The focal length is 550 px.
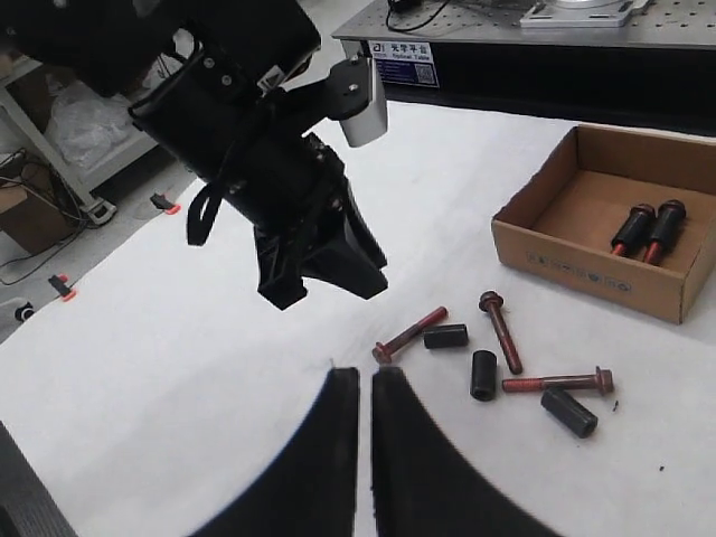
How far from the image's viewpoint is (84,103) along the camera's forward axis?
2525mm

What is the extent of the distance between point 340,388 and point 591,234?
17.14 inches

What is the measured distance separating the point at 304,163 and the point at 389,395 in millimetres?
222

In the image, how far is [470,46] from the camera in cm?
72.6

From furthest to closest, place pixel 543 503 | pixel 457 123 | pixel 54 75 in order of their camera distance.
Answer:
1. pixel 54 75
2. pixel 457 123
3. pixel 543 503

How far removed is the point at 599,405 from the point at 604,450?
0.102ft

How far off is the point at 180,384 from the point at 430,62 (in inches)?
21.87

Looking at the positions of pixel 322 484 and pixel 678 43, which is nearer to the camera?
pixel 322 484

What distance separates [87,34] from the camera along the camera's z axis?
24.1cm

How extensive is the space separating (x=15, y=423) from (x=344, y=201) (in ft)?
1.470

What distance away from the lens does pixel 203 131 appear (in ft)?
0.897

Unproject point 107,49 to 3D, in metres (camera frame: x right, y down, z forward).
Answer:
(-0.115, -0.087, 0.247)

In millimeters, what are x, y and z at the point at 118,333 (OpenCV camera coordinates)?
(-265, 98, 592)

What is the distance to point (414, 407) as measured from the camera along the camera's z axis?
92 mm

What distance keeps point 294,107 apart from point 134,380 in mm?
365

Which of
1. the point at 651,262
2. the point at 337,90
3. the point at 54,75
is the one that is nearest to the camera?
the point at 337,90

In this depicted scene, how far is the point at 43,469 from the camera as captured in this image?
488mm

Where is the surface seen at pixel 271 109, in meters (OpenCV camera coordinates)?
(-0.048, -0.070, 0.285)

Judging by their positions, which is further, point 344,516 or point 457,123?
point 457,123

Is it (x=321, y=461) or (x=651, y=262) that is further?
(x=651, y=262)

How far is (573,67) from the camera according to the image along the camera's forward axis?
2.120 feet

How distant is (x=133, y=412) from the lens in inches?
19.74

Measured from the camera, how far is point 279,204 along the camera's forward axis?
30.1 cm
